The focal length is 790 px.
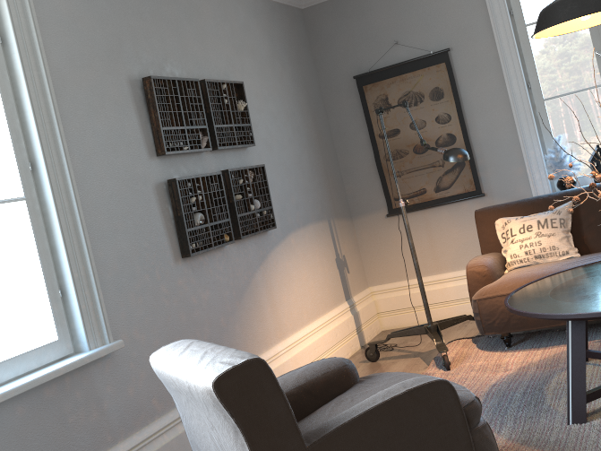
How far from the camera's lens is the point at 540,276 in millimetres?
4585

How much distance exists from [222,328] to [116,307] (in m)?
0.87

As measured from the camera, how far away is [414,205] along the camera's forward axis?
6.11 metres

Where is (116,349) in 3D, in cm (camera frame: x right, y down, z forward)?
(-79, 53, 348)

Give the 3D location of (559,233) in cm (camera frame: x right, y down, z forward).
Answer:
(162, 5, 493)

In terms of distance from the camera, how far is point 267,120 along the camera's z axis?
5.36 metres

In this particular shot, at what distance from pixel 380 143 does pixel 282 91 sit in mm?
950

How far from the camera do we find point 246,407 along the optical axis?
226 centimetres

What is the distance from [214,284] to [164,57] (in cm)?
128

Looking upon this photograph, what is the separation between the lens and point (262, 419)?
227 cm

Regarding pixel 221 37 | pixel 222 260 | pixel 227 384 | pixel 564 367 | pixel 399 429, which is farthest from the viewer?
pixel 221 37

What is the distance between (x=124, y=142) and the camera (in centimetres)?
392

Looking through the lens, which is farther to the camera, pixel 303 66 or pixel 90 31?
pixel 303 66

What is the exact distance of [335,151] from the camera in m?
6.34

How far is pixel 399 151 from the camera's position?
240 inches

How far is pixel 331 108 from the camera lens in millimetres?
6318

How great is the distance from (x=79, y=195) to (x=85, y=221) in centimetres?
12

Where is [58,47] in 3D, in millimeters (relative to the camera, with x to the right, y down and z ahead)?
(-1098, -810, 3610)

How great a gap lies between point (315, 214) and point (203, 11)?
5.53 feet

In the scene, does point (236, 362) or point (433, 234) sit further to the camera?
point (433, 234)

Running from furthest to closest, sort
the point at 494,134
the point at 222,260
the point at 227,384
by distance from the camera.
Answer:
the point at 494,134 → the point at 222,260 → the point at 227,384

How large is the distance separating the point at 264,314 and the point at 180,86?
1.45m

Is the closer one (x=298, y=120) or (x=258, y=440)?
(x=258, y=440)
